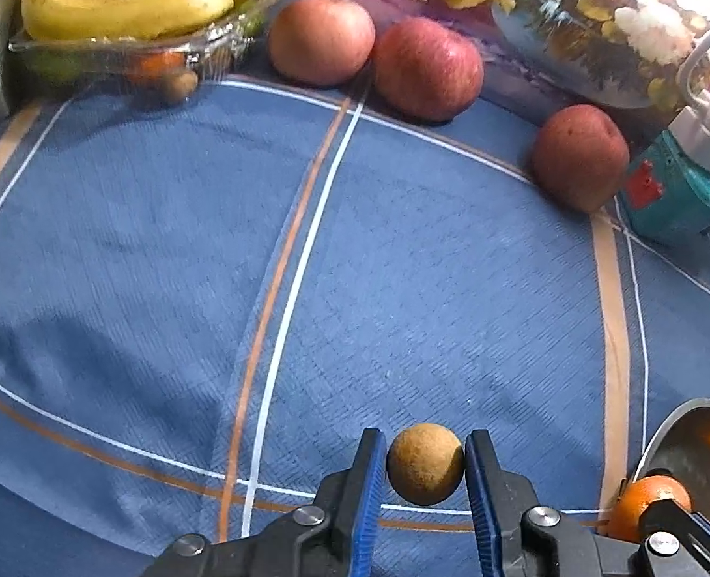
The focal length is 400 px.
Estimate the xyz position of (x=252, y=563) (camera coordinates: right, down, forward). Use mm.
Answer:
(-23, 53, 64)

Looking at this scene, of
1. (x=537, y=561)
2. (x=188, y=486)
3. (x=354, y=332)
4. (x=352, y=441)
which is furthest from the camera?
(x=354, y=332)

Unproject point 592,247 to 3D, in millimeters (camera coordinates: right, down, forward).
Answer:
(174, -35, 259)

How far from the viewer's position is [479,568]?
15.0 centimetres

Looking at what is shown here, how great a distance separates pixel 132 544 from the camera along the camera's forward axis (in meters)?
0.123

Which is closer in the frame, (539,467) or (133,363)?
(133,363)

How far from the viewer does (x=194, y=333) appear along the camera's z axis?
170 millimetres

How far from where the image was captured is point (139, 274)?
0.572 ft

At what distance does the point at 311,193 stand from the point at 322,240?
0.031 m

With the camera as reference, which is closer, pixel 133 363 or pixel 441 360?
pixel 133 363

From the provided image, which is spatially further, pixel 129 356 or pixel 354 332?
pixel 354 332

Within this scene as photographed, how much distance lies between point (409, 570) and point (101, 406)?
0.508 feet

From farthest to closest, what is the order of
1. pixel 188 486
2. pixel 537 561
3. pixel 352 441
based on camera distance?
1. pixel 352 441
2. pixel 188 486
3. pixel 537 561

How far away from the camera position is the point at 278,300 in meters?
0.186

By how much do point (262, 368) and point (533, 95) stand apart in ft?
0.999

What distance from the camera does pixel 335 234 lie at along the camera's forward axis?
0.209 meters

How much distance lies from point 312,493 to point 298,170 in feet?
0.549

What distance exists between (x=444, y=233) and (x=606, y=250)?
14.4cm

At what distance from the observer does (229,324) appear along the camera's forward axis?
0.176 meters

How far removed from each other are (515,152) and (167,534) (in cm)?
32.6

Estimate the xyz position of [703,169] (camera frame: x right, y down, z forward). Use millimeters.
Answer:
(281, -112, 230)

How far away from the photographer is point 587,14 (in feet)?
0.729

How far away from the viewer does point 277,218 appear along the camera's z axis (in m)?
0.205
